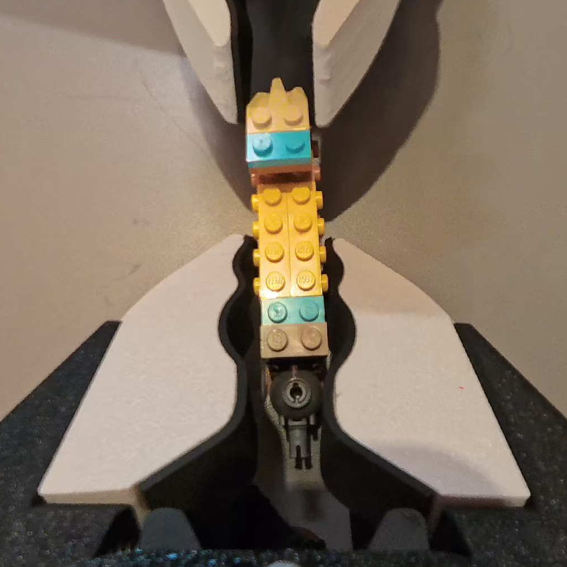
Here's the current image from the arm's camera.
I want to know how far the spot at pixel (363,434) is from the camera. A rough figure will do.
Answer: 7 cm.
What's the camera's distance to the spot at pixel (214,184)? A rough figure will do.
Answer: 16 cm.
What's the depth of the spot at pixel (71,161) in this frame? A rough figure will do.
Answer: 16 cm.
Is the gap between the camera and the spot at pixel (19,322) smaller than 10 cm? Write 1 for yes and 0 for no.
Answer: 0
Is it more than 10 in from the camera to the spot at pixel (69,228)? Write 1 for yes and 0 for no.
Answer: 0
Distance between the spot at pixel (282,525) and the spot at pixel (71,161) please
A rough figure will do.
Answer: 14 cm.
